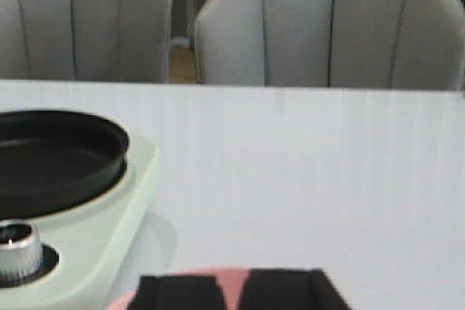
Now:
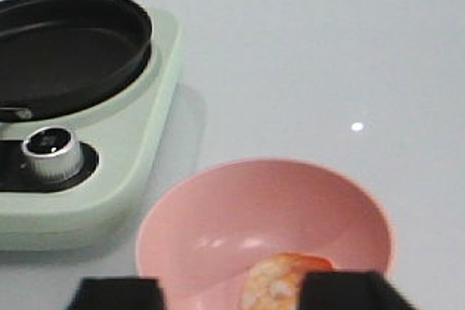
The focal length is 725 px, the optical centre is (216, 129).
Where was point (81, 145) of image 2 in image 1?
[43, 245]
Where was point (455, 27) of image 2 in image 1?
[430, 179]
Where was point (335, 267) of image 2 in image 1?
out of view
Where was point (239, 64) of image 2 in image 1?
[214, 198]
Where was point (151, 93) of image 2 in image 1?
[122, 205]
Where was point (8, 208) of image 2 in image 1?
out of view
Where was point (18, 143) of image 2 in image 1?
out of view
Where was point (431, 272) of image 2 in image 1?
out of view
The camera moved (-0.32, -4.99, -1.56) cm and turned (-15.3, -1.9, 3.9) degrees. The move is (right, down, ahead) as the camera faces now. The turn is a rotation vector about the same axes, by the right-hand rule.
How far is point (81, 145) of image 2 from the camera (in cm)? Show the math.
Match in image 1: (43, 245)
Lens distortion: small
With the camera's turn undone = (43, 245) rotated by (15.3, 1.9, -3.9) degrees = (71, 61)
Shift in y = 61 − 145 = -84 px
Pixels from centre = 61 − 129 = -68 px
Depth = (focal length × move down − pixels from centre × move ahead) ÷ shift = (725 × (-4.99) − (-68) × (-1.56)) ÷ (-84) = (-3617.75 − 106.08) ÷ (-84) = -3723.83 ÷ (-84) = 44.3 cm
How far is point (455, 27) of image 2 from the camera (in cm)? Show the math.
Match in image 1: (430, 179)
Lens distortion: small
With the camera's turn undone = (430, 179) rotated by (15.3, 1.9, -3.9) degrees = (457, -33)
Shift in y = -33 − 27 = -60 px
Pixels from centre = -33 − 129 = -162 px
Depth = (focal length × move down − pixels from centre × move ahead) ÷ shift = (725 × (-4.99) − (-162) × (-1.56)) ÷ (-60) = (-3617.75 − 252.72) ÷ (-60) = -3870.47 ÷ (-60) = 64.5 cm
